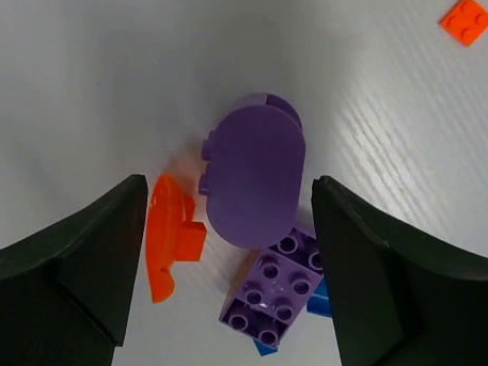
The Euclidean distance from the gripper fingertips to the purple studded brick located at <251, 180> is 2.5 centimetres.
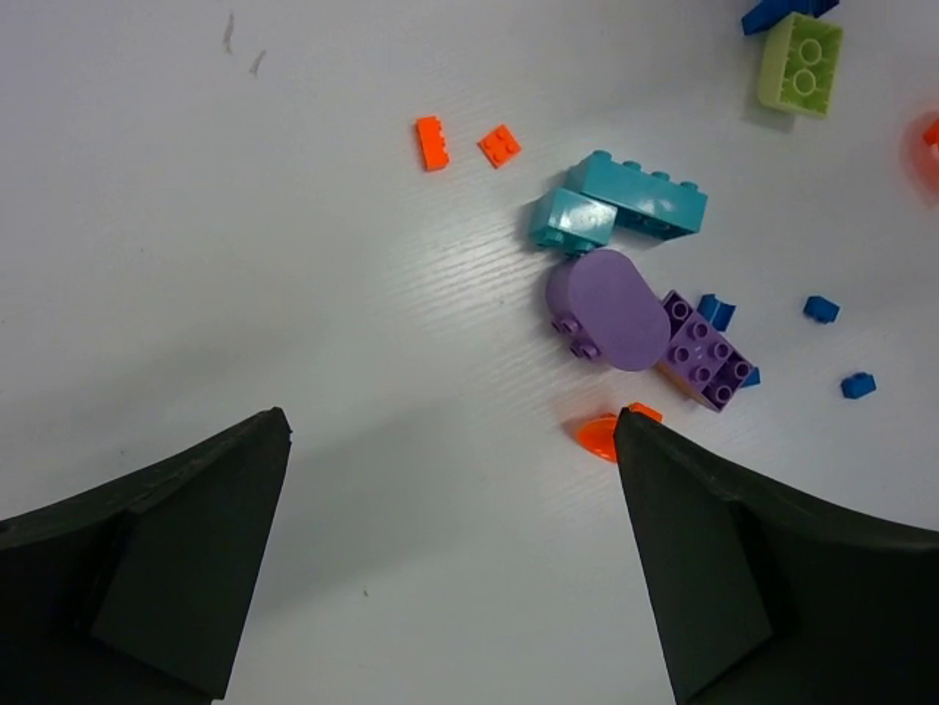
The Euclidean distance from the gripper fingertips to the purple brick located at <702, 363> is 19.3 centimetres.
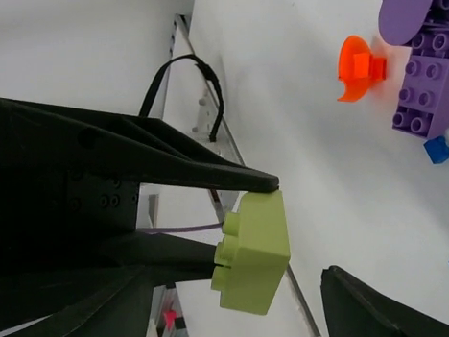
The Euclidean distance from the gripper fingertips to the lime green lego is 1.8 centimetres.
